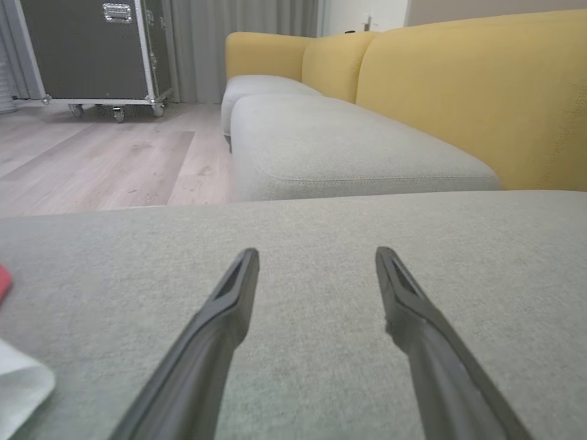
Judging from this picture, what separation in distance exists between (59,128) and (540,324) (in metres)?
2.658

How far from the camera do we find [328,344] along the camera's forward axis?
15.6cm

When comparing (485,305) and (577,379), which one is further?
(485,305)

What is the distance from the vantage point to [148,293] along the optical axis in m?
0.190

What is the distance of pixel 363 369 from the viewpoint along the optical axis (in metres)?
0.144

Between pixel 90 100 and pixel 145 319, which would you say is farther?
pixel 90 100

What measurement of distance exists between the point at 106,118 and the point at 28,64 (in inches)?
49.73

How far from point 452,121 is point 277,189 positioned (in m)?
0.621

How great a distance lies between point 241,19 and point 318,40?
4.253 feet

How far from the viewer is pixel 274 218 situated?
29.6cm

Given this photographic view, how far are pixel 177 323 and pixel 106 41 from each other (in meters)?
2.514

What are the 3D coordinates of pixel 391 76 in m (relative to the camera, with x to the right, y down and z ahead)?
(0.392, -0.580, 1.192)

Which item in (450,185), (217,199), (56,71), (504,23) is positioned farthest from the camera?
(56,71)

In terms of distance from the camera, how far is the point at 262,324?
6.66 inches

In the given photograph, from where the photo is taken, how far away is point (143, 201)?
1.171 m

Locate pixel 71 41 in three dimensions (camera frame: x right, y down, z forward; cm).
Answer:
(-142.3, -115.1, 199.7)

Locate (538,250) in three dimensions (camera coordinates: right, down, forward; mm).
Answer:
(219, 27, 247)

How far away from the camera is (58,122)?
2232 millimetres

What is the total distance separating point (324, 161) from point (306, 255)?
1.193 feet

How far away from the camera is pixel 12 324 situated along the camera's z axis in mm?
167

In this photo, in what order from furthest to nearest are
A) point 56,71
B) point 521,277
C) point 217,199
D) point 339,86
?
1. point 56,71
2. point 339,86
3. point 217,199
4. point 521,277

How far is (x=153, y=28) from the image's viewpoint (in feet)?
7.696

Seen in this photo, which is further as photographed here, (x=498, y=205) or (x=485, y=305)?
(x=498, y=205)
